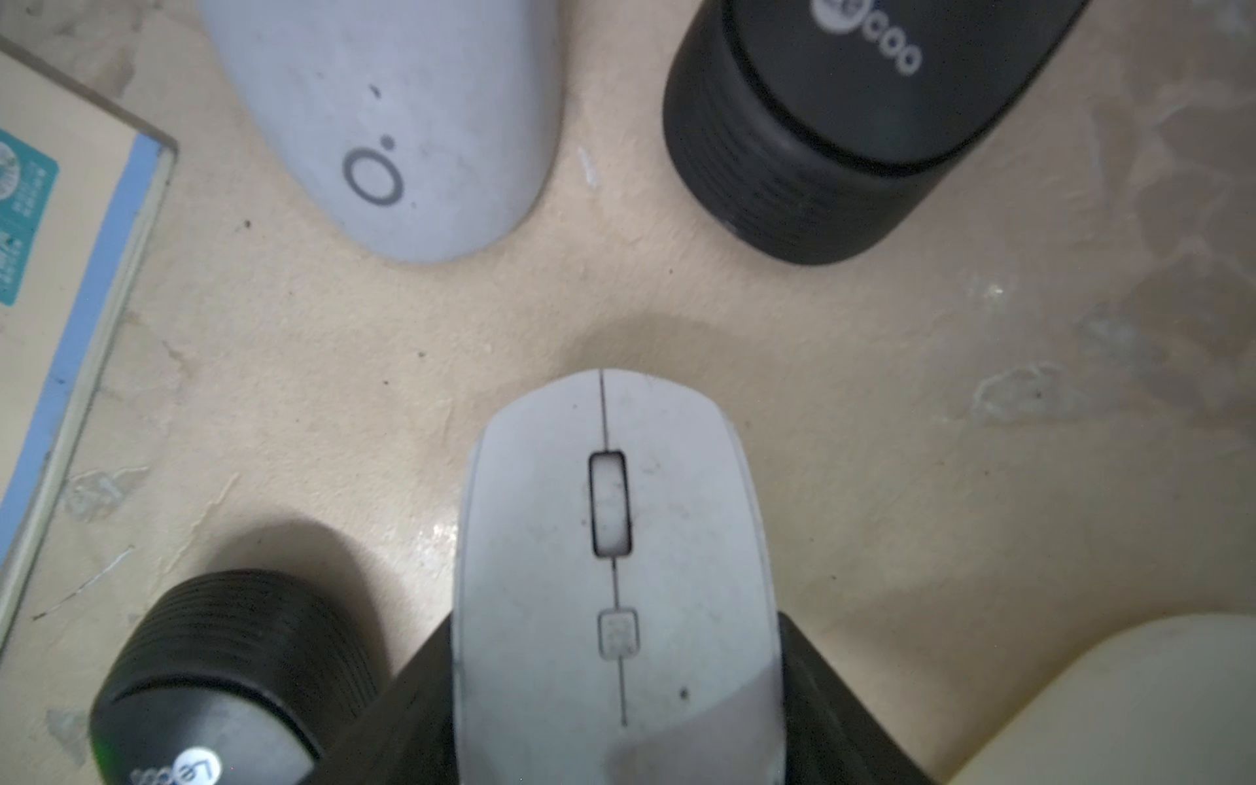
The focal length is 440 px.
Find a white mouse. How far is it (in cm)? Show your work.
Pixel: (674, 710)
Endpoints: (456, 577), (770, 577)
Size in pixels = 770 - 456 = 314 px
True size ≈ 5.3 cm
Depth = focal length · true size / size in pixels = 440 · 5.3 / 314 = 7.4 cm
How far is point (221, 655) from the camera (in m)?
0.10
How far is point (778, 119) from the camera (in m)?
0.08
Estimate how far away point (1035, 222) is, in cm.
10.3
